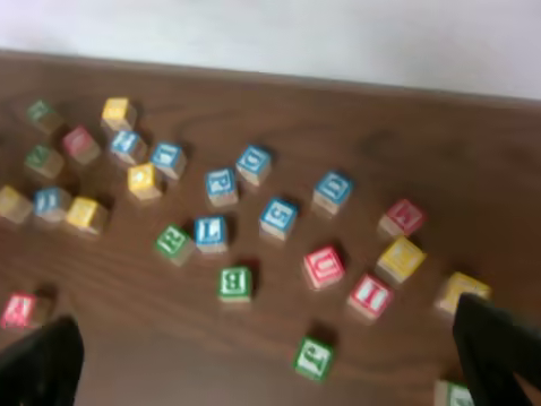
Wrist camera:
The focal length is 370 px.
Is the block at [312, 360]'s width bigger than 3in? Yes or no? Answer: No
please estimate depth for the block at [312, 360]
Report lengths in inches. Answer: 13.0in
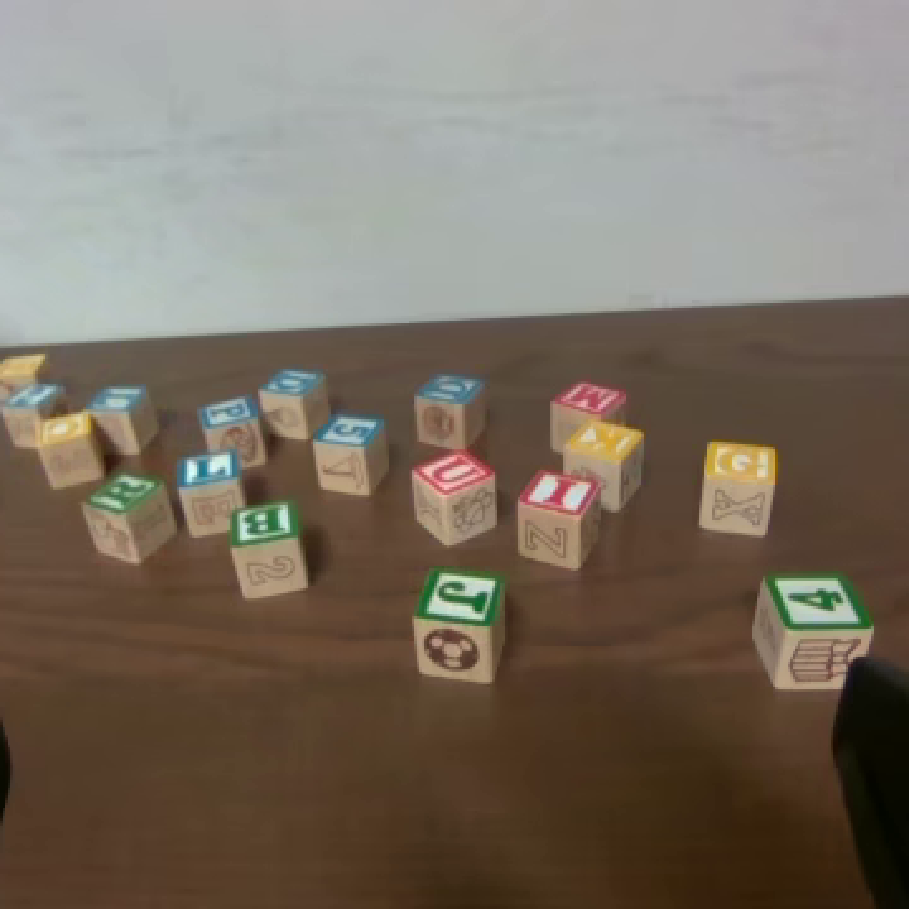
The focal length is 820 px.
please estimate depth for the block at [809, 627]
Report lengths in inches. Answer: 11.2in
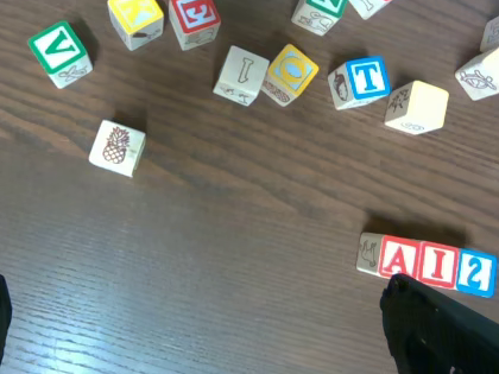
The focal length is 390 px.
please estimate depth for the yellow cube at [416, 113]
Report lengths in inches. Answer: 11.2in
